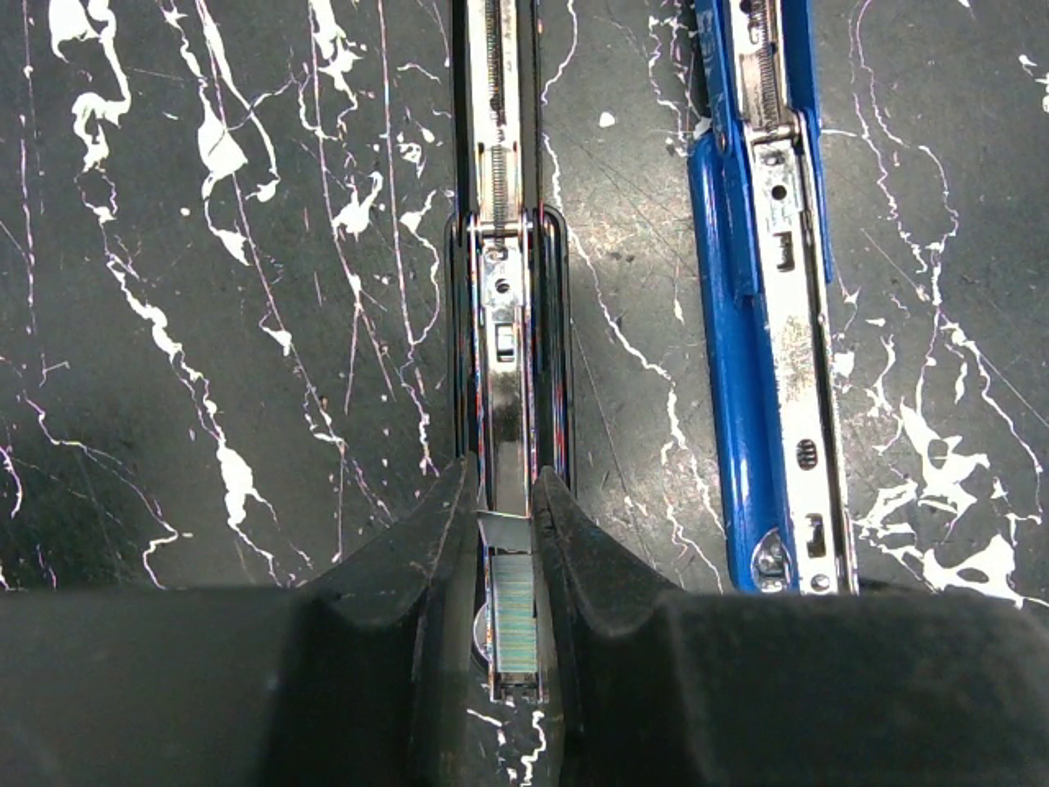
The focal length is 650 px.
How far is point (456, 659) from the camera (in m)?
0.089
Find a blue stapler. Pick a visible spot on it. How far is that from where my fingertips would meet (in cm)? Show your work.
Where the fingertips would meet: pixel (504, 479), depth ≈ 14.9 cm
Blue stapler: pixel (756, 172), depth ≈ 16.6 cm
Ahead = object depth - fingertip depth = 16.6 - 14.9 = 1.7 cm
Right of the fingertips ≈ 6.5 cm
Down from the fingertips ≈ -7.7 cm
Straight-line distance = √(ahead² + right² + down²) = √(1.7² + 6.5² + (-7.7)²) = 10.2 cm
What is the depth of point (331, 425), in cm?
21.4
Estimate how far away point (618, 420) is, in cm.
20.6
